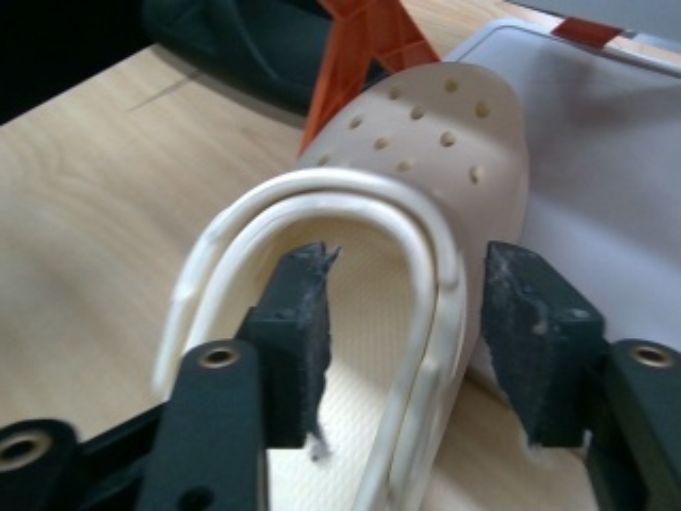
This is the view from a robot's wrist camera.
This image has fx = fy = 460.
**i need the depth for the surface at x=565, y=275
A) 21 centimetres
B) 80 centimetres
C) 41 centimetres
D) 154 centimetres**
A)

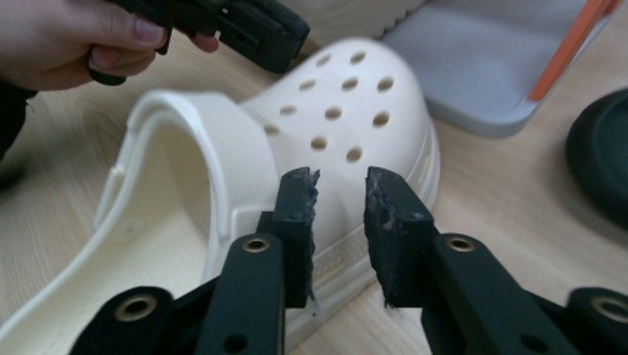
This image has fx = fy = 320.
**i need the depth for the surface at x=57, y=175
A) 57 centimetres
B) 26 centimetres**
B)

